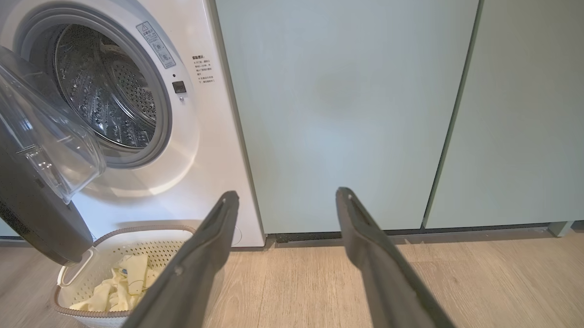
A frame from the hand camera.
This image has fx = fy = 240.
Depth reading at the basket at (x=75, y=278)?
about 51.8 centimetres
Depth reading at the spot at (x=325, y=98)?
about 45.2 centimetres
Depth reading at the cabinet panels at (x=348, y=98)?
about 45.2 centimetres
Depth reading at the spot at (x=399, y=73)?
about 42.6 centimetres
